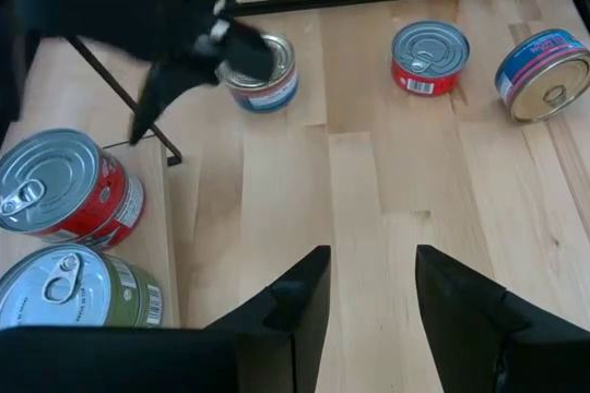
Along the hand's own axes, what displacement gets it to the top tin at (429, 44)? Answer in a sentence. Move the gripper 8.7cm right, 8.4cm up and 33.4cm forward.
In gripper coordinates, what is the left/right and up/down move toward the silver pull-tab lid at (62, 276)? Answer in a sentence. Shift 19.4cm left and 7.1cm down.
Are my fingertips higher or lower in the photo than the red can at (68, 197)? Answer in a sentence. The fingertips are lower in the photo.
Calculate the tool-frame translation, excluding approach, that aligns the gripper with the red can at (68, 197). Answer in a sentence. In the gripper frame, pointing the fingers straight at the red can at (68, 197) calls for a shift of 21.0cm left and 3.0cm down.
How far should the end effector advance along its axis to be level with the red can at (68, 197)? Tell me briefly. 14.3cm ahead.
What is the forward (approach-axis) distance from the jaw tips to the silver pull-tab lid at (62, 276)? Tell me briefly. 10.2cm along the approach axis.
